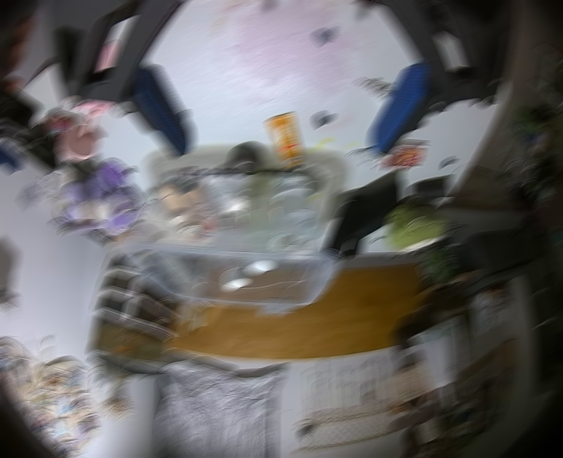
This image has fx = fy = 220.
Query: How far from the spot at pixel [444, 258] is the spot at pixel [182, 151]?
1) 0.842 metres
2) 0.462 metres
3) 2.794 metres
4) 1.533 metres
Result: 4) 1.533 metres
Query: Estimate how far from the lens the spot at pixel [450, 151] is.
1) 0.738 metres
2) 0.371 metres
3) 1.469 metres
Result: 2) 0.371 metres
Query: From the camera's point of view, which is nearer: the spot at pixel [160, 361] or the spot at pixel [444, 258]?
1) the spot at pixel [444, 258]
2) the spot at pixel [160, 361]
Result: 2) the spot at pixel [160, 361]
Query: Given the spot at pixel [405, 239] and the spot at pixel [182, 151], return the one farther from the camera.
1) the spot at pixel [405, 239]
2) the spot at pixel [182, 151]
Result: 1) the spot at pixel [405, 239]
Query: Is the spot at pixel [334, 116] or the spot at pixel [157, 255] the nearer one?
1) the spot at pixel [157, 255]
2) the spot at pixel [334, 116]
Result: 2) the spot at pixel [334, 116]
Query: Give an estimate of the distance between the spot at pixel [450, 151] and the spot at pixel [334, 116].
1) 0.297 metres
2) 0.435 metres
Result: 1) 0.297 metres
